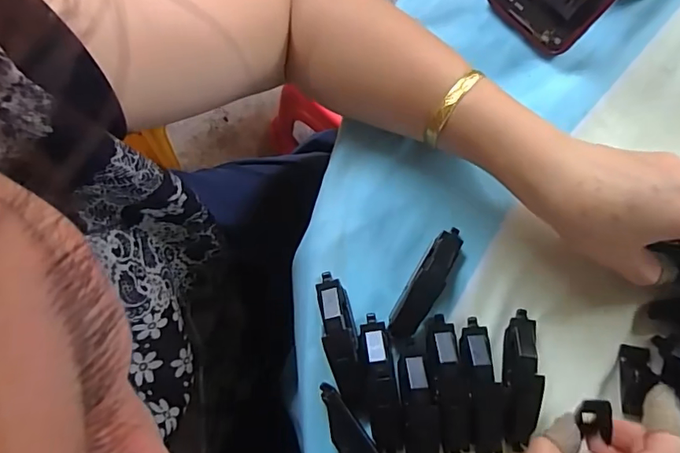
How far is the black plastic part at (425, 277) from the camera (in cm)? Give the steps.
Opposite edges: (459, 230), (394, 339)
True size ≈ 8.0 cm
Size in the image = √((459 - 394)² + (339 - 230)²) = 127 px
Focal length ≈ 500 px
Distance = focal length · true size / size in the image = 500 · 8.0 / 127 = 31.5 cm
